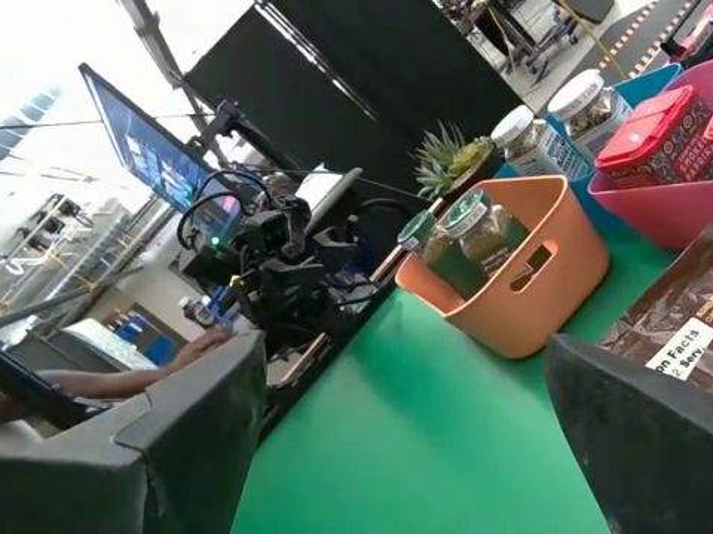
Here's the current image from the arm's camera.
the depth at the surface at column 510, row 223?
16.0 inches
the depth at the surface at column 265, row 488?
25.2 inches
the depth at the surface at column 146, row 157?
55.2 inches
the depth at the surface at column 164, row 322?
161.9 inches
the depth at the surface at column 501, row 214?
15.9 inches
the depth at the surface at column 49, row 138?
140.5 inches
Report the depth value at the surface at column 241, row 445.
3.5 inches
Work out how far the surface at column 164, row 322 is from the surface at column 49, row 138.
64.7 inches
